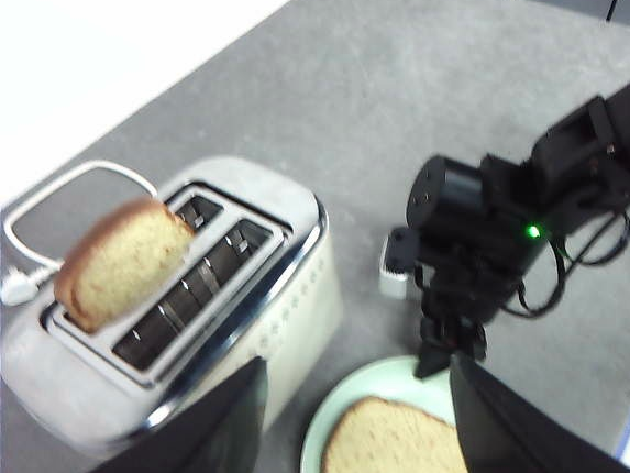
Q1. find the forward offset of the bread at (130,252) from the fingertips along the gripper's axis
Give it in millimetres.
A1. 243 millimetres ahead.

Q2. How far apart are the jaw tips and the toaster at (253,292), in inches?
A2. roughly 10.2 inches

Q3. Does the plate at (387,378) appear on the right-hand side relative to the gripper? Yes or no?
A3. Yes.

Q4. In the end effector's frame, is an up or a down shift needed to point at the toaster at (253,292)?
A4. Move the gripper down.

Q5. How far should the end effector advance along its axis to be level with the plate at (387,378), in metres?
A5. Close to 0.329 metres.

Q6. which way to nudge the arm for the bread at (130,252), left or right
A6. From what I can see, left.

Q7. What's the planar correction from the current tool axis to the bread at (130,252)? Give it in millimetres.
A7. Go 172 millimetres to the left and 62 millimetres down.

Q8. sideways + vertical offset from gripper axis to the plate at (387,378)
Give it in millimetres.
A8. To center the plate at (387,378) on the tool axis, the gripper moves 27 millimetres to the right and 235 millimetres down.

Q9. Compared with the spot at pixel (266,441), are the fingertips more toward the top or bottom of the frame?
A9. The fingertips are closer to the top edge than the spot at pixel (266,441).

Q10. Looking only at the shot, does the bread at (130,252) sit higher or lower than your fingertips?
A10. In the shot, the bread at (130,252) appears higher than the fingertips.

